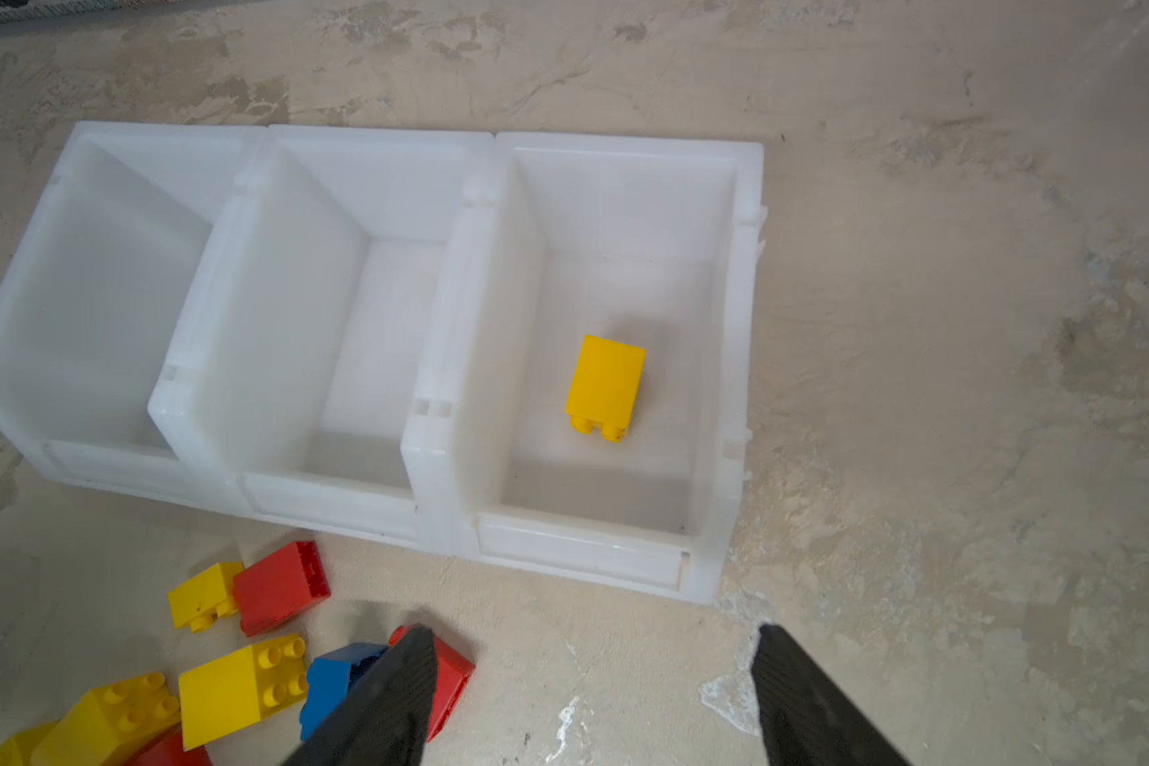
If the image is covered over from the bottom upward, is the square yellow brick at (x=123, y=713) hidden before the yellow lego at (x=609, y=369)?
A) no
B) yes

B

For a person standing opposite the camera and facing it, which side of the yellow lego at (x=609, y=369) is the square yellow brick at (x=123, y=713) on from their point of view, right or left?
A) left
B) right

B

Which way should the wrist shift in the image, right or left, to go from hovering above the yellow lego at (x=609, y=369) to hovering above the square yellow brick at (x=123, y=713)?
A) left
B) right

A

